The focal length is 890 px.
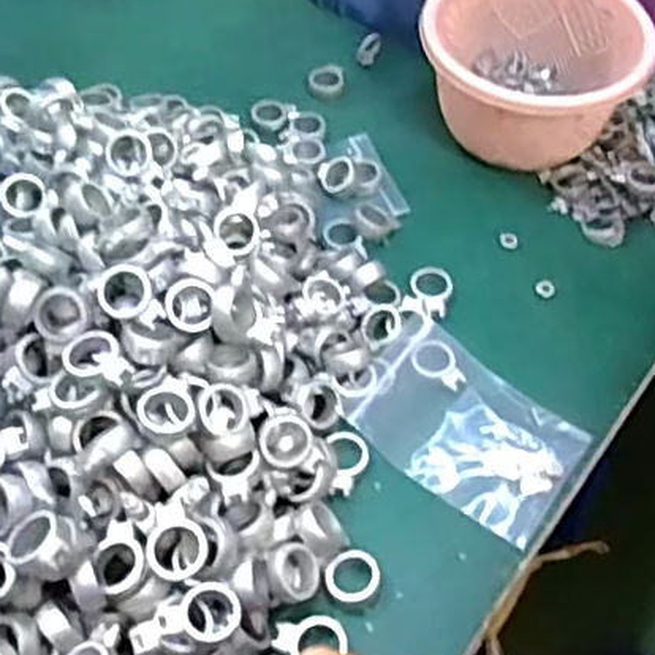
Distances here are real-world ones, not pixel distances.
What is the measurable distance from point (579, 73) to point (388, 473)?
0.346 metres

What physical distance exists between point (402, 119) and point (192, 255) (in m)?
0.260

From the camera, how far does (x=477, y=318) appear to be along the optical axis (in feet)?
1.724

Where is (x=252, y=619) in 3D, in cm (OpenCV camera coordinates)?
(-3.3, 13.0, 40.1)

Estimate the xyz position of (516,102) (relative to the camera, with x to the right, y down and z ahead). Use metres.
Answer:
(0.118, -0.140, 0.546)

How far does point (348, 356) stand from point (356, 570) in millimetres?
111

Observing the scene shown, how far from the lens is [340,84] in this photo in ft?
2.125

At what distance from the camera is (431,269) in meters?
0.537

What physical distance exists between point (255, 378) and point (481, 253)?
18.9 centimetres

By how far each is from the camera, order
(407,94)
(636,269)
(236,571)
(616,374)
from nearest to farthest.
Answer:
(236,571) → (616,374) → (636,269) → (407,94)

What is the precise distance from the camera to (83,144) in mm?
500

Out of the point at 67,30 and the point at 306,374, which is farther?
the point at 67,30

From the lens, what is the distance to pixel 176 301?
43.8 cm

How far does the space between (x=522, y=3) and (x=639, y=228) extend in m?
0.188

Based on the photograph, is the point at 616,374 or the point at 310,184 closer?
the point at 616,374

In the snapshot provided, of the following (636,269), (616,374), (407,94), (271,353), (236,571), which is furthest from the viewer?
(407,94)

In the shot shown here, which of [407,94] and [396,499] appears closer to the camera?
[396,499]

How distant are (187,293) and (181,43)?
1.069ft

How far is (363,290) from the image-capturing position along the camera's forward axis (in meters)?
0.527

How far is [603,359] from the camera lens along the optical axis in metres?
0.507

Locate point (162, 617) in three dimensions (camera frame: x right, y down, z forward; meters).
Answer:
(-0.069, 0.122, 0.380)

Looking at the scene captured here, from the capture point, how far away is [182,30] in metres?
0.700

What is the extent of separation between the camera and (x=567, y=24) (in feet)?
2.048
